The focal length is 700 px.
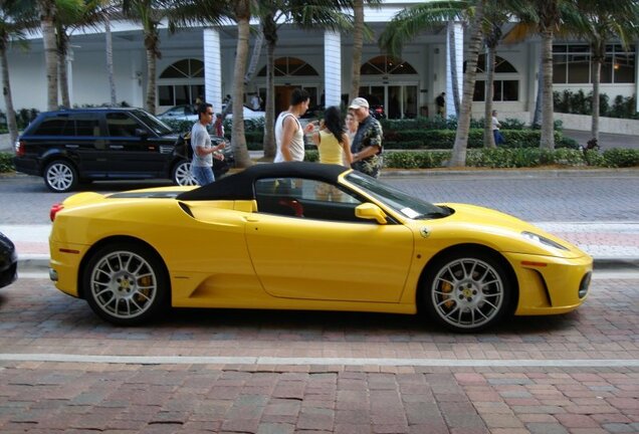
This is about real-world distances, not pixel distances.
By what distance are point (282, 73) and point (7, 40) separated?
1787cm

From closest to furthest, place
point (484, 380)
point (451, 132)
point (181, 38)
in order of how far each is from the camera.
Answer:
point (484, 380) → point (451, 132) → point (181, 38)

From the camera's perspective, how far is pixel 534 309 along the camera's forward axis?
5.46 metres

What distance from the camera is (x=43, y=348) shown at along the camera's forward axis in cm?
532

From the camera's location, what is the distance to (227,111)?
28.3 meters

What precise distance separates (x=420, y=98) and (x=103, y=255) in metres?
34.5

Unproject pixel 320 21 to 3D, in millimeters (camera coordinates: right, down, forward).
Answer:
(15, -5664, 20156)

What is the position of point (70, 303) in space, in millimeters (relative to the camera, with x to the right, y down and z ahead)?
(-2355, 823, 6586)

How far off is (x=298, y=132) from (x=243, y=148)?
10865 millimetres

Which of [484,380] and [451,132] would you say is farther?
[451,132]

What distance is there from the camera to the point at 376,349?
524 centimetres

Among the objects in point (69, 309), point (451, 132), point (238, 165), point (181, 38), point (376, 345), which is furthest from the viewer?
point (181, 38)

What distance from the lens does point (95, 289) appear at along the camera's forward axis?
5.77m

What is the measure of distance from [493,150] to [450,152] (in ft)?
3.93

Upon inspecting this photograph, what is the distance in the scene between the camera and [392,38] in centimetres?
2434

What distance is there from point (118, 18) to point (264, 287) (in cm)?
2032

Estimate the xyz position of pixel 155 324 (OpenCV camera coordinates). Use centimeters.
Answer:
(-139, 91, 587)

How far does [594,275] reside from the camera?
743 cm

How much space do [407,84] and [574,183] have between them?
78.1 feet

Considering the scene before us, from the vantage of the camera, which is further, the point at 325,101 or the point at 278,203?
the point at 325,101

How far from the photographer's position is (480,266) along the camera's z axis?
543cm

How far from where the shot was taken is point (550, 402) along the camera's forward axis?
4117 mm

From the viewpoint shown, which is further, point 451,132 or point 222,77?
point 222,77
